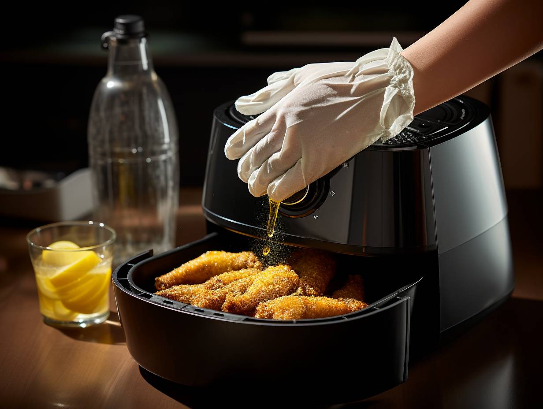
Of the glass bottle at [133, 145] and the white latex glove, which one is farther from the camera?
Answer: The glass bottle
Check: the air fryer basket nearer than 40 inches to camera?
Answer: Yes
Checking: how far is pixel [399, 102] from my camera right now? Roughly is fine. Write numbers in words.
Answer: Thirty-one inches
